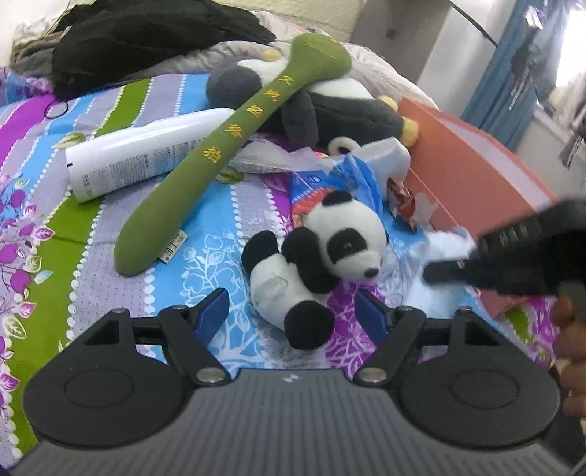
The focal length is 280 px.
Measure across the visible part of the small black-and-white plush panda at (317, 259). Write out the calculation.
Physical size: about 9.8 cm
Endpoints: (262, 317), (369, 207)
Size in the image = sqrt((369 - 262)^2 + (317 - 207)^2) = 153 px
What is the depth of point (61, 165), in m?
0.225
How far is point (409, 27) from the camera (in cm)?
159.8
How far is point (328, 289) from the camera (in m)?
0.172
